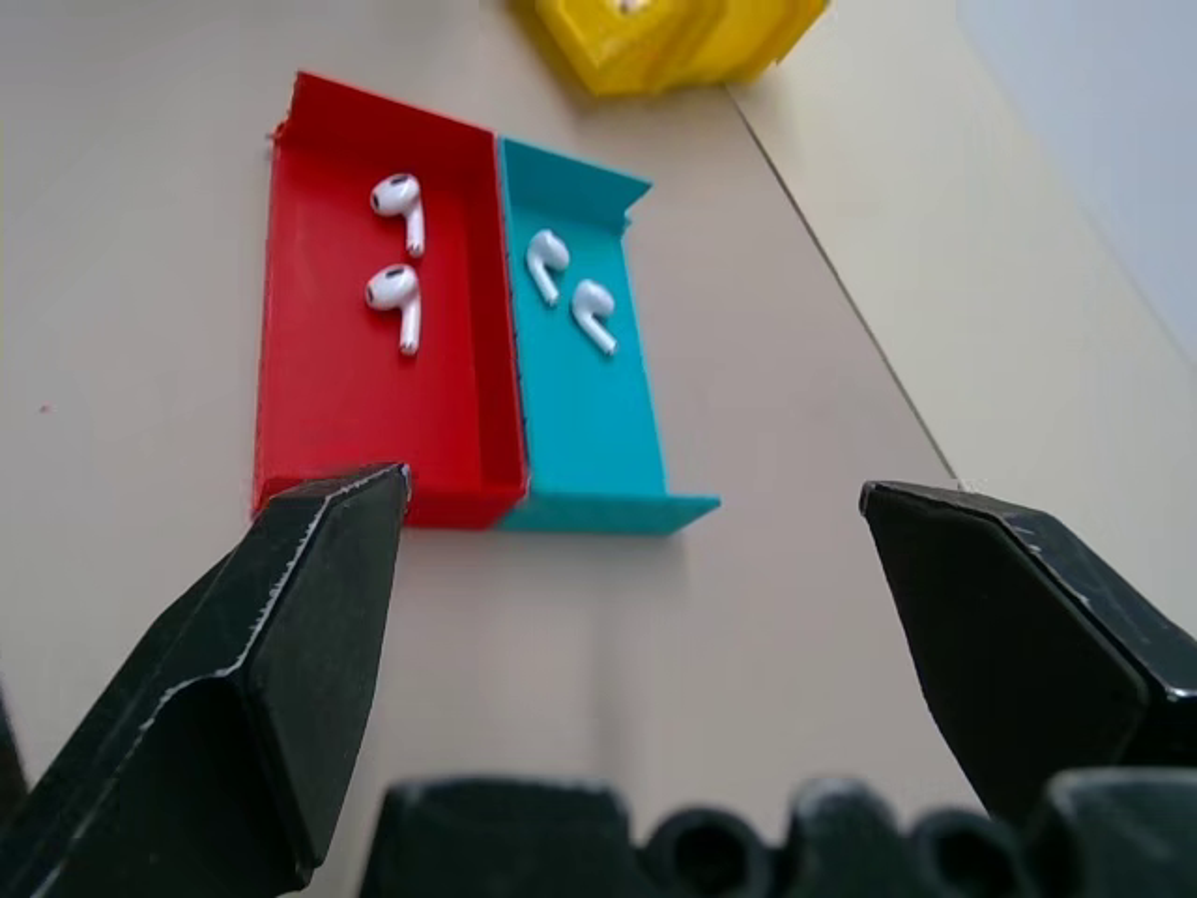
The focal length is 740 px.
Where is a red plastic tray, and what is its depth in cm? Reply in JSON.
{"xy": [343, 401], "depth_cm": 23.8}
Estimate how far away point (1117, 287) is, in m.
0.58
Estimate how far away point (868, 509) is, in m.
0.10
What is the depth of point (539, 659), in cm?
23.3
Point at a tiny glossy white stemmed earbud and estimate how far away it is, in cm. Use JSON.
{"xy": [591, 298], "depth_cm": 29.9}
